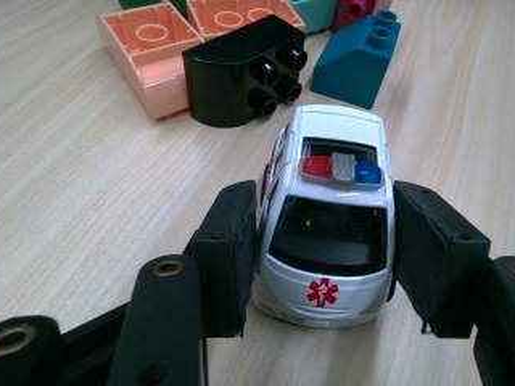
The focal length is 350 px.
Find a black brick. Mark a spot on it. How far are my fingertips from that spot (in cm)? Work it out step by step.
Where the fingertips would meet: at (323, 216), depth ≈ 11.4 cm
Black brick: at (243, 68), depth ≈ 13.0 cm
Forward = object depth - fingertip depth = 13.0 - 11.4 = 1.6 cm
Right of the fingertips ≈ -2.8 cm
Down from the fingertips ≈ -5.4 cm
Total distance = √(forward² + right² + down²) = √(1.6² + (-2.8)² + (-5.4)²) = 6.3 cm
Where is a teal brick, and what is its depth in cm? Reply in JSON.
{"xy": [356, 57], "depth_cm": 15.2}
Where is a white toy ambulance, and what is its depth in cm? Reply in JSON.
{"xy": [329, 234], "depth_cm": 8.7}
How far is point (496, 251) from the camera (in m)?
0.131
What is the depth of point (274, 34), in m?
0.142
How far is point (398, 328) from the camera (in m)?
0.111
